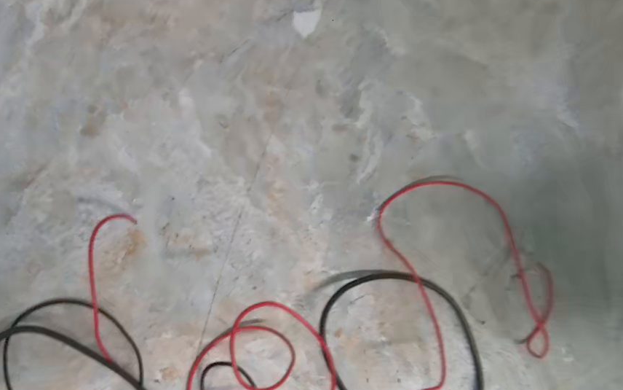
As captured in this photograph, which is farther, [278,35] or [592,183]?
[592,183]

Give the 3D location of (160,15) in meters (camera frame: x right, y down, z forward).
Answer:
(-0.084, -0.090, 0.272)

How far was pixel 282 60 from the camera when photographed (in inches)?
11.65

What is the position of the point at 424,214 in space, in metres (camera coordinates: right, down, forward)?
(0.061, 0.013, 0.306)

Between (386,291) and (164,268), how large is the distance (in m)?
0.12

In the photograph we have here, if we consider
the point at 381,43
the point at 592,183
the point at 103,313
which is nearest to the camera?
the point at 103,313

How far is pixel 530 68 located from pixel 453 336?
17.5 centimetres

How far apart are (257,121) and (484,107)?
5.86 inches

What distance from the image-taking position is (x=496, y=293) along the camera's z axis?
0.31m

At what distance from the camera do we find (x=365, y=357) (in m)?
0.27

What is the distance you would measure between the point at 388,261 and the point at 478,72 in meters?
0.13

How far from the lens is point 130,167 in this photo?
0.24 metres

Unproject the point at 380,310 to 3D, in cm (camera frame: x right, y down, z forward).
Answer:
(3.5, 6.0, 27.7)

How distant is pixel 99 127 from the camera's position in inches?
9.46

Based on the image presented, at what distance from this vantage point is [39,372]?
0.640 feet

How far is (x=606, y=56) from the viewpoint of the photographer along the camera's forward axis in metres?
0.40

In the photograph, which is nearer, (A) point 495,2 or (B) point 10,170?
(B) point 10,170

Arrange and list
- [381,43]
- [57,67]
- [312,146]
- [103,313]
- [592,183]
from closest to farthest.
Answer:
1. [103,313]
2. [57,67]
3. [312,146]
4. [381,43]
5. [592,183]

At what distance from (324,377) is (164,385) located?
3.30 inches

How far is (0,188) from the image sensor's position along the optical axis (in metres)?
0.21

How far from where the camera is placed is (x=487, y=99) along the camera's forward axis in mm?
348

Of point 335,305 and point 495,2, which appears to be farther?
point 495,2

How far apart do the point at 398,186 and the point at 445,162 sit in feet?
0.12
